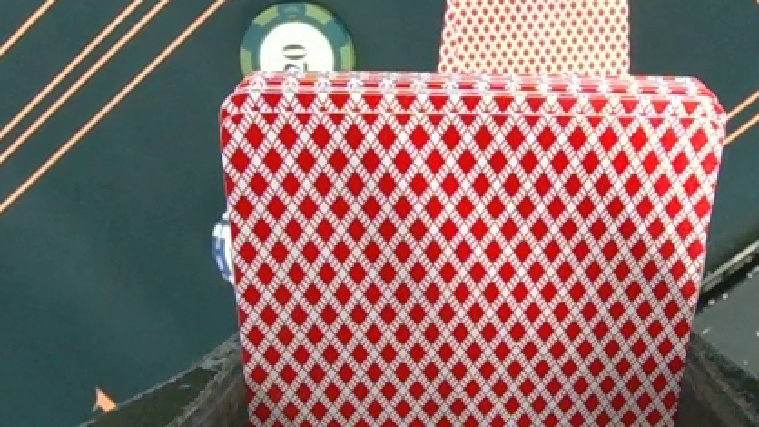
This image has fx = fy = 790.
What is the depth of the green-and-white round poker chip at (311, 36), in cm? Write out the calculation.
True size ≈ 3.8 cm
Endpoints: (245, 40), (350, 35)
Apparent size = sqrt((350 - 245)^2 + (40 - 35)^2) = 105 px
Distance = focal length * true size / apparent size = 790 * 3.8 / 105 = 28.6 cm
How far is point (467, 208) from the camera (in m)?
0.100
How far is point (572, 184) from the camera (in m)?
0.100
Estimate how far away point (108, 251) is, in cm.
31.1
